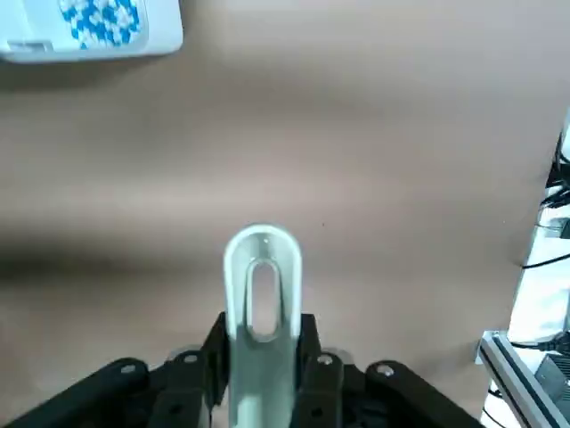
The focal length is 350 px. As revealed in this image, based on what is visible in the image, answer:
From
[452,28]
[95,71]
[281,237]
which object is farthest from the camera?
[95,71]

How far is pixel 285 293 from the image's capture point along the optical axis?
13.7 cm

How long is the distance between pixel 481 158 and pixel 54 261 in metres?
0.651

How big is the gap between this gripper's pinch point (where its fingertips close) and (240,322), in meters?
0.026

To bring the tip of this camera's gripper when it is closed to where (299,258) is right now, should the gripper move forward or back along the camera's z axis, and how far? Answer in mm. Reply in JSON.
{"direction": "back", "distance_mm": 26}

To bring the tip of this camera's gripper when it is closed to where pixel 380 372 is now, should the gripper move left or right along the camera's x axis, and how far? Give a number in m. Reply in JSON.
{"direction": "right", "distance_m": 0.036}

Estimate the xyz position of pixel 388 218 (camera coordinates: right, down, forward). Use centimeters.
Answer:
(14.6, 0.0, 49.3)

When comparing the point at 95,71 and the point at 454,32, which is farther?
the point at 95,71

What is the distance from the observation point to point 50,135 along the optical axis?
1.522 feet

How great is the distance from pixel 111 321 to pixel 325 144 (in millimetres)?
469

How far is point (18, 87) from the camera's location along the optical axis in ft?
1.440

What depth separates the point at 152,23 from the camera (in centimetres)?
30.7

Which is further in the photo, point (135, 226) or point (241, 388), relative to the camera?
point (135, 226)

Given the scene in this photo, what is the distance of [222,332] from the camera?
132mm

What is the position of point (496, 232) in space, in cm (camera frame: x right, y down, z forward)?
(30.4, 1.9, 49.6)

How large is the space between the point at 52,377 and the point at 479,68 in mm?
873

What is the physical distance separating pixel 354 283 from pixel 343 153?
207mm

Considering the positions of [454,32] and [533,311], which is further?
[533,311]

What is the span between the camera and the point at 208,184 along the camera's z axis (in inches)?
19.03

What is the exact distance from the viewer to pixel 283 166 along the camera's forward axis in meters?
0.468

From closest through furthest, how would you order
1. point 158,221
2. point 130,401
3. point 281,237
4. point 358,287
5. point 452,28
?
point 130,401
point 281,237
point 452,28
point 158,221
point 358,287

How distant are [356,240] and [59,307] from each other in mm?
513

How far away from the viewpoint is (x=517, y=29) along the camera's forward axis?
389mm

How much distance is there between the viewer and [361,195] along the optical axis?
480 millimetres

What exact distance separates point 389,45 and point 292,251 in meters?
0.366

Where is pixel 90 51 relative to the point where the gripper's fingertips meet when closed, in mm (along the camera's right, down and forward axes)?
(-165, -199, 147)

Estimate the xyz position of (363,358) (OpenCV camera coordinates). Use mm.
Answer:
(136, 247, 607)
